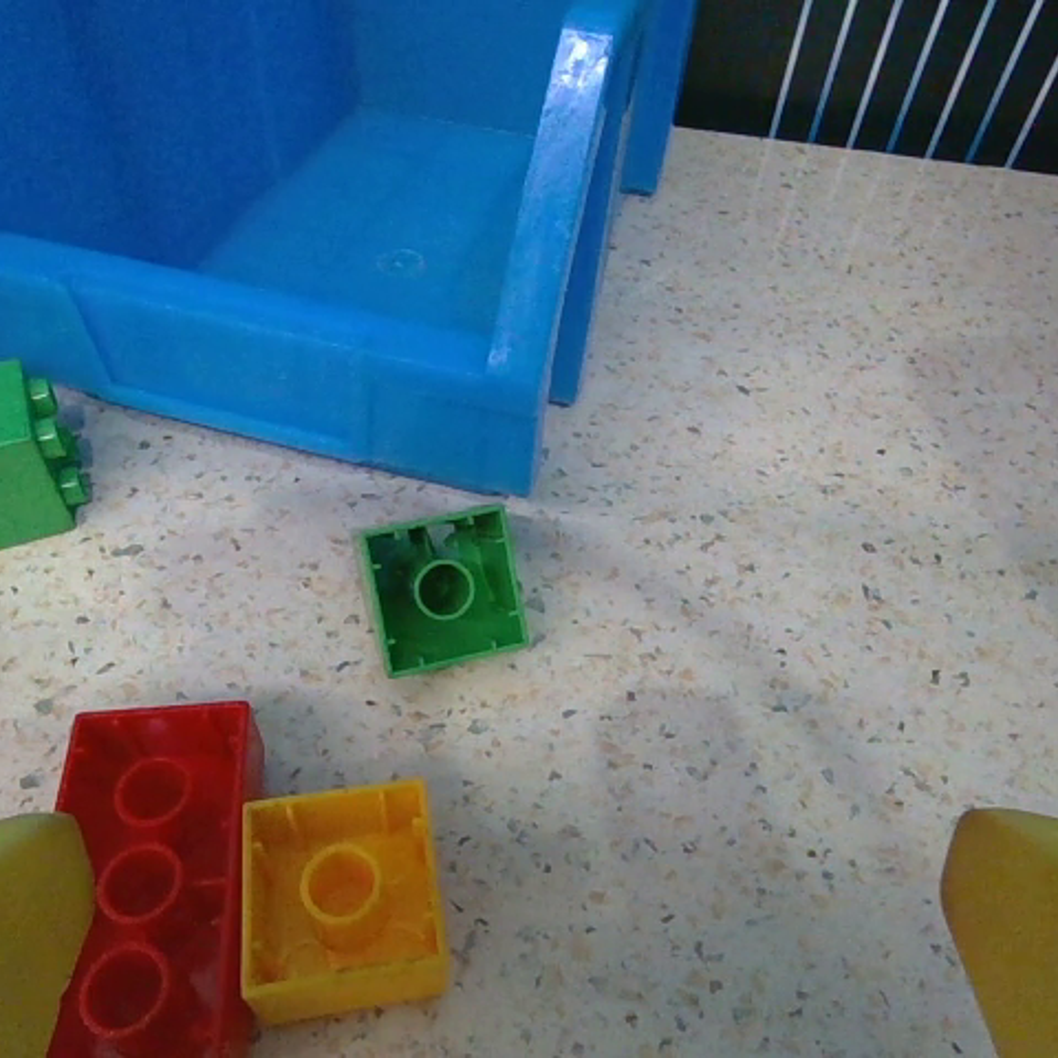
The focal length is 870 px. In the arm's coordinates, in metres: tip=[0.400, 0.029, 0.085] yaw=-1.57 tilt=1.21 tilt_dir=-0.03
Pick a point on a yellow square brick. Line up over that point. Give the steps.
Yellow square brick: at (340, 895)
Spot straight below the gripper: (485, 1034)
Error right in the image ≈ -0.026 m
Error up in the image ≈ 0.018 m
Image right, in the arm's axes = (cos(yaw), sin(yaw)) = (cos(-1.57), sin(-1.57)) = (0.001, -1.000)
Image up, in the arm's axes = (-sin(yaw), cos(yaw)) = (1.000, 0.001)
Move = error right · image right + error up · image up = -0.026 · (0.001, -1.000) + 0.018 · (1.000, 0.001) = (0.018, 0.026) m
Goal = tip + move = (0.400, 0.029) + (0.018, 0.026) = (0.418, 0.055) m
Distance to move = √(0.018² + 0.026²) = 0.032 m
Lined up before the move (within 0.02 m)? 0.032 ≥ 0.02, so no
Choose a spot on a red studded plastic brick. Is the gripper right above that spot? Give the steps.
Red studded plastic brick: at (146, 895)
Spot straight below the gripper: (485, 1034)
Error right in the image ≈ -0.057 m
Error up in the image ≈ 0.015 m
Image right, in the arm's axes = (cos(yaw), sin(yaw)) = (cos(-1.57), sin(-1.57)) = (0.001, -1.000)
Image up, in the arm's axes = (-sin(yaw), cos(yaw)) = (1.000, 0.001)
Move = error right · image right + error up · image up = -0.057 · (0.001, -1.000) + 0.015 · (1.000, 0.001) = (0.015, 0.057) m
Goal = tip + move = (0.400, 0.029) + (0.015, 0.057) = (0.415, 0.086) m
Distance to move = √(0.015² + 0.057²) = 0.059 m
Lined up (within 0.02 m)? 0.059 ≥ 0.02, so no
